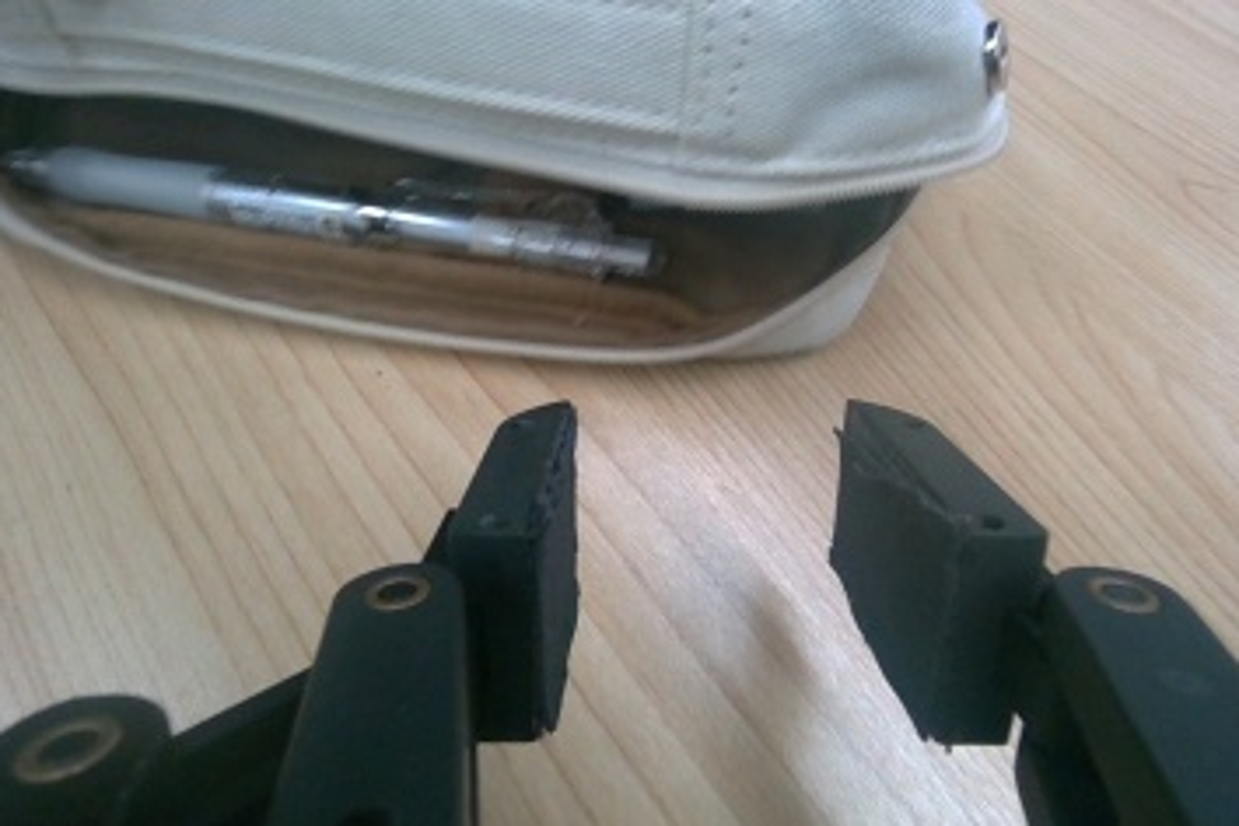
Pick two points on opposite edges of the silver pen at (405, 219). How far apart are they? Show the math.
Real size ≈ 14.6 cm
Edge pixels: (4, 167), (660, 252)
Size in the image = √((660 - 4)² + (252 - 167)²) = 661 px
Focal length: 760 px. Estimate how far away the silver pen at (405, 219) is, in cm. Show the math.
Distance from the camera = focal length × real size / size in the image = 760 × 14.6 / 661 = 16.8 cm
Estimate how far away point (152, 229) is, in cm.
16.5
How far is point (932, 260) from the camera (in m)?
0.170
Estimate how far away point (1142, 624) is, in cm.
6.3
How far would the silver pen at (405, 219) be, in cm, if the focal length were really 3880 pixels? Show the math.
Distance from the camera = focal length × real size / size in the image = 3880 × 14.6 / 661 = 85.7 cm
